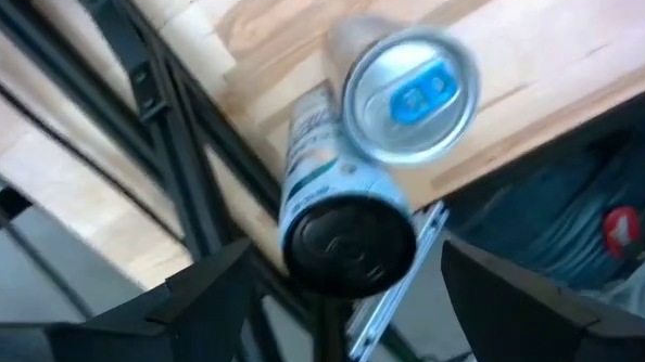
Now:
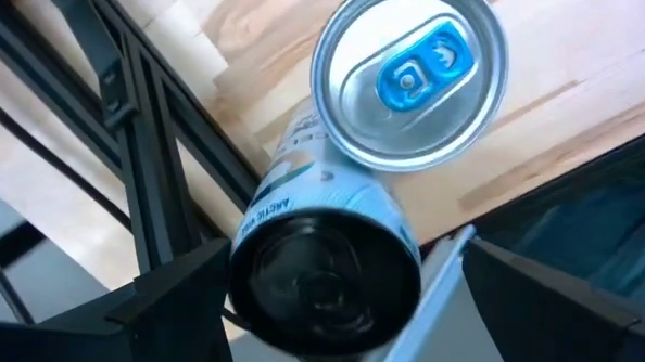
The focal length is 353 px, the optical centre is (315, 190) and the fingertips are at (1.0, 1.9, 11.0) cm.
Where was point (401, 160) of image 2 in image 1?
[405, 157]
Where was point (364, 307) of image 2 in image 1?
[378, 261]
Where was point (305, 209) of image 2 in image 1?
[340, 195]
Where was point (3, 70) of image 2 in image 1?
[19, 59]
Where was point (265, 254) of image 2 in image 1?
[308, 228]
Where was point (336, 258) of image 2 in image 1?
[360, 229]
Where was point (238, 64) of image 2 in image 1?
[246, 62]
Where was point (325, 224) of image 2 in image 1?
[353, 206]
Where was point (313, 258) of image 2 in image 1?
[345, 229]
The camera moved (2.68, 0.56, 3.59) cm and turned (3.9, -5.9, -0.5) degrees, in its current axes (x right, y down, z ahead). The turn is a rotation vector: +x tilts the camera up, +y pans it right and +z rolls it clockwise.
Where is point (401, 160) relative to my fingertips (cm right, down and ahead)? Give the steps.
Same point in image 1: (405, 157)
Lens distortion: small
Without the rotation = (405, 157) rotated by (-3.9, 5.9, 0.5) degrees = (445, 181)
Shift in x = 445 - 401 = 44 px
Pixels from centre = 445 - 315 = 130 px
Depth = (focal length · move right - pixels from centre · move ahead) / shift = (353 · 2.68 - 130 · 3.59) / 44 = (946.04 - 466.7) / 44 = 479.34 / 44 = 10.9 cm
Right of the camera = (x - centre x) · depth / focal length = (401 - 315) · 10.9 / 353 = 2.7 cm
Down from the camera = (y - centre y) · depth / focal length = (160 - 190) · 10.9 / 353 = -0.9 cm
Offset = (right, down, depth) - fingertips = (2.7, -0.9, 10.9) - (1.0, 1.9, 11.0) = (1.7, -2.8, -0.1) cm
Would closing now pinch that exact spot? no
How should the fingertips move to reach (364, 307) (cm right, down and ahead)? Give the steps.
Same point in image 1: (378, 261)
Lens distortion: small
Without the rotation = (378, 261) rotated by (-3.9, 5.9, 0.5) degrees = (417, 289)
Shift in x = 417 - 364 = 53 px
Pixels from centre = 417 - 315 = 102 px
Depth = (focal length · move right - pixels from centre · move ahead) / shift = (353 · 2.68 - 102 · 3.59) / 53 = (946.04 - 366.18) / 53 = 579.86 / 53 = 10.9 cm
Right of the camera = (x - centre x) · depth / focal length = (364 - 315) · 10.9 / 353 = 1.5 cm
Down from the camera = (y - centre y) · depth / focal length = (307 - 190) · 10.9 / 353 = 3.6 cm
Offset = (right, down, depth) - fingertips = (1.5, 3.6, 10.9) - (1.0, 1.9, 11.0) = (0.5, 1.7, -0.1) cm
Would closing now pinch that exact spot? maybe
